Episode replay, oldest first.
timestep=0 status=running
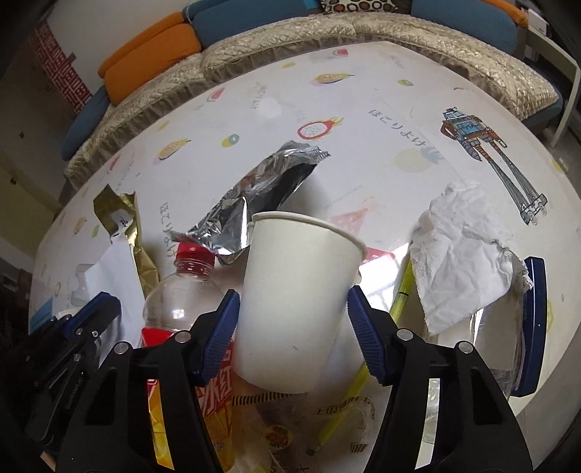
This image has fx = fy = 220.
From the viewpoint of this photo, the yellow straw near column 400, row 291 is 0.14 meters away.
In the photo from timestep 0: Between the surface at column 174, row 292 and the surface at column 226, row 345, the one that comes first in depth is the surface at column 226, row 345.
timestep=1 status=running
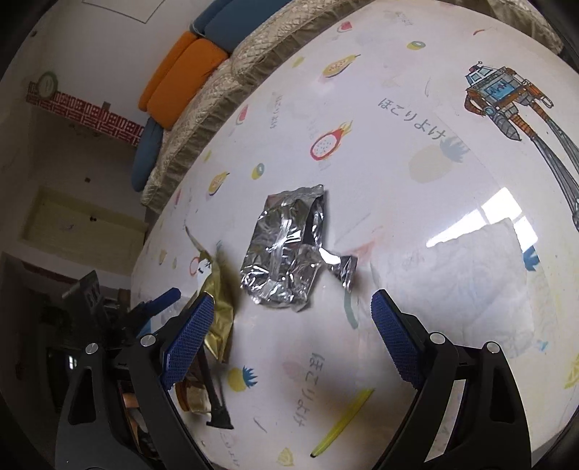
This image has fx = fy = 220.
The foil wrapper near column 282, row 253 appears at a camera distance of 0.20 meters.
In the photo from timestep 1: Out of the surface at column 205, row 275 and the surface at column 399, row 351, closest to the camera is the surface at column 399, row 351.
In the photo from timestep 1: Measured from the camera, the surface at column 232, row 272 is 0.27 meters away.
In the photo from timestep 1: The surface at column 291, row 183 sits 0.24 meters from the camera.
